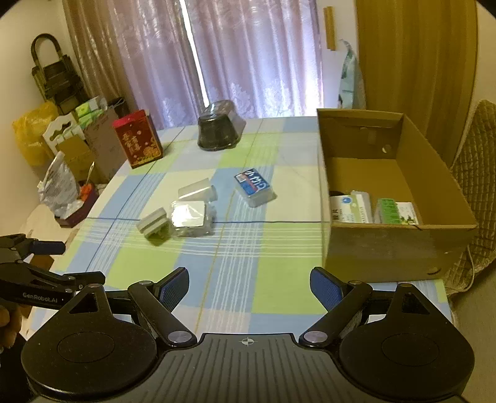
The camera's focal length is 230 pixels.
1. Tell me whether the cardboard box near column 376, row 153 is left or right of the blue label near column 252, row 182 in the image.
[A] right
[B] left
A
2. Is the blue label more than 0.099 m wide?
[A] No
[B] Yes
A
